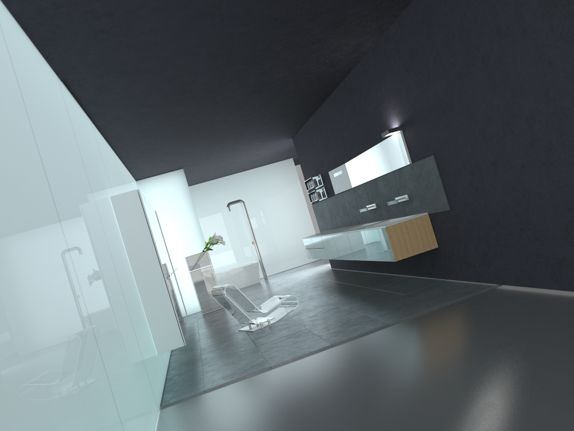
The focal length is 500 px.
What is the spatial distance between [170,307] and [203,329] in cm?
350

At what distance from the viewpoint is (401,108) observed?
7.42 meters

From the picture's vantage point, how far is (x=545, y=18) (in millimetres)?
4451

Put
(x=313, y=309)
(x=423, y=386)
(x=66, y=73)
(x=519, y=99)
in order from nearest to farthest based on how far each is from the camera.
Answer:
(x=423, y=386)
(x=519, y=99)
(x=66, y=73)
(x=313, y=309)

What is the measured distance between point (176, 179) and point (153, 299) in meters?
6.98

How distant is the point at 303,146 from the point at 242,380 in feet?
27.5

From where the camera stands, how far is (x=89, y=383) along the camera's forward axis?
9.93ft

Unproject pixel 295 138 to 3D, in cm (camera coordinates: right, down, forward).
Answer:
(22, -239, 1359)

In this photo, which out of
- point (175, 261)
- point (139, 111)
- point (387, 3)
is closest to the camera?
point (387, 3)

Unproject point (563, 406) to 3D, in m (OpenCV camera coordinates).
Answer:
(1.67, 1.09, 3.01)

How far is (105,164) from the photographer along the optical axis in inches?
287

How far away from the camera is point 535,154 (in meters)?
5.06

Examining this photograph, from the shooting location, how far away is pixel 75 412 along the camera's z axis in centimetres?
260

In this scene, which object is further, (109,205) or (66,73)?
(109,205)

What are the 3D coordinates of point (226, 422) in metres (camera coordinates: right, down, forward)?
(-0.55, 1.76, 4.45)

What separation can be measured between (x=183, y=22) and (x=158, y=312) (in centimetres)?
369

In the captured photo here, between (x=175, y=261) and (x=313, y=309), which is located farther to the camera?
(x=175, y=261)

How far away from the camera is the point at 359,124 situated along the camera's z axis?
29.9 ft

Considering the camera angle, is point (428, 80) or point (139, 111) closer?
point (428, 80)

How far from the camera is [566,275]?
513cm

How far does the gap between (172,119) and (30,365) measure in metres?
6.69

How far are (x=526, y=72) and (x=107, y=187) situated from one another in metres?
5.24

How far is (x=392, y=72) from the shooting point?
737 centimetres
